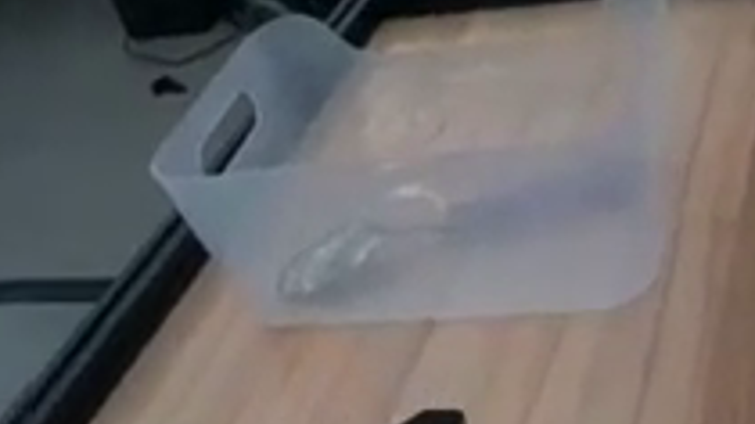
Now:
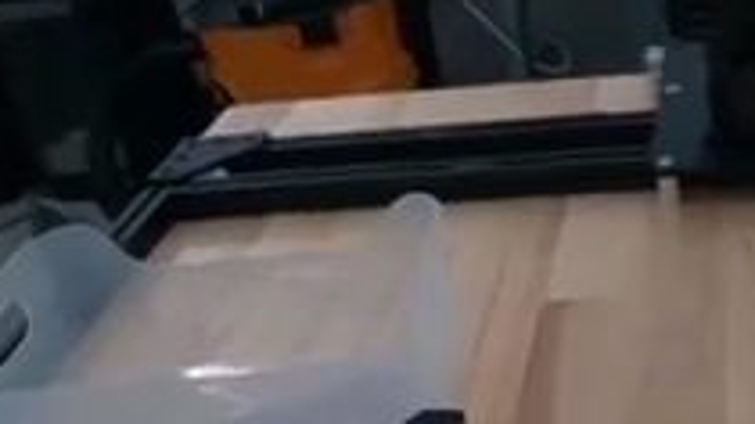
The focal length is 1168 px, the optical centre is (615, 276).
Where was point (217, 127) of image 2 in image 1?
out of view
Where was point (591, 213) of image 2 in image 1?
out of view
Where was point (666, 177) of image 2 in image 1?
out of view
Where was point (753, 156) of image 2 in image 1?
out of view
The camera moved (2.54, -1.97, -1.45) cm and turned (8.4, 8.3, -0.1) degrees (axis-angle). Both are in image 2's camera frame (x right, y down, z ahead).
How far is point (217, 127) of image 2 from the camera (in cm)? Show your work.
Match in image 1: out of view, so can't triangulate
Depth ~ 82.1 cm
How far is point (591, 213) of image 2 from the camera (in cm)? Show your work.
Match in image 1: out of view, so can't triangulate
Depth ~ 66.7 cm
